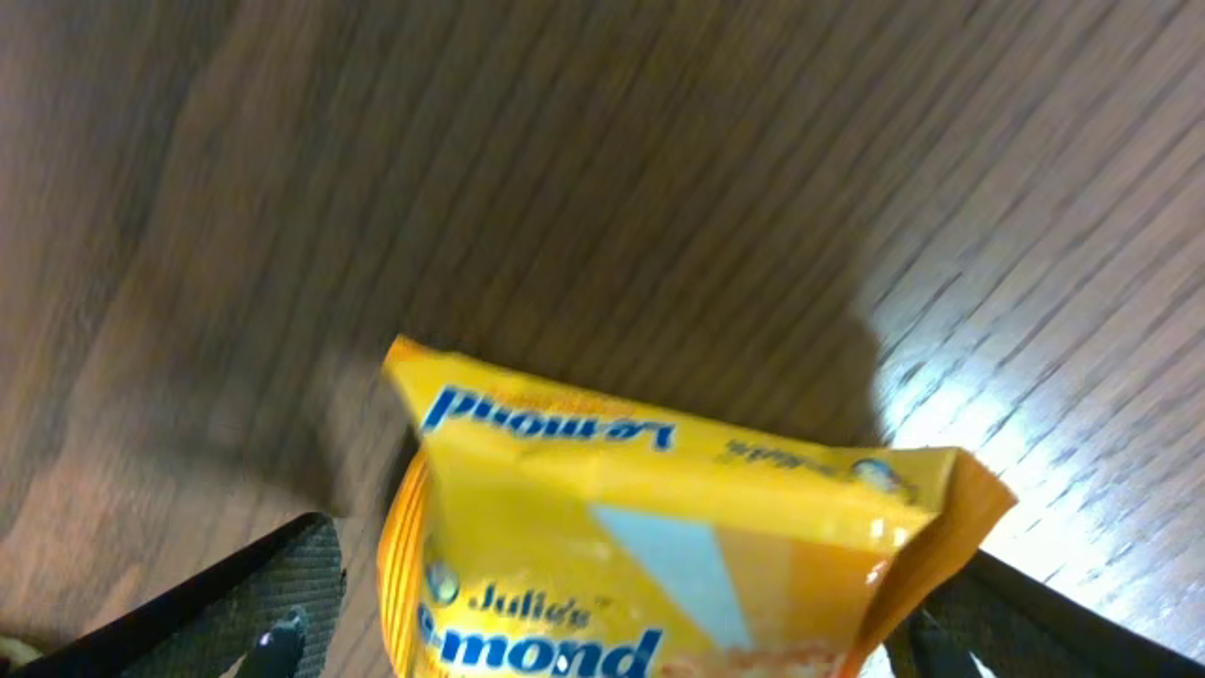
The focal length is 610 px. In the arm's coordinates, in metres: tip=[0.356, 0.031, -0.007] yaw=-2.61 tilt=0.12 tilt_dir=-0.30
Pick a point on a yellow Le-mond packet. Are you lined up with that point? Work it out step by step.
Yellow Le-mond packet: at (629, 539)
Where the gripper would land: (595, 560)
Gap right in the picture ≈ 0.006 m
Gap up in the picture ≈ 0.020 m
Picture right, in the arm's axes = (cos(yaw), sin(yaw)) = (cos(-2.61), sin(-2.61)) = (-0.862, -0.507)
Picture up, in the arm's axes = (-sin(yaw), cos(yaw)) = (0.507, -0.862)
Move = gap right × picture right + gap up × picture up = 0.006 × (-0.862, -0.507) + 0.020 × (0.507, -0.862) = (0.005, -0.020) m
Goal = tip + move = (0.356, 0.031) + (0.005, -0.020) = (0.361, 0.011) m
Length of the move = √(0.005² + (-0.020)²) = 0.021 m
Lined up (within 0.02 m)? 0.021 ≥ 0.02, so no
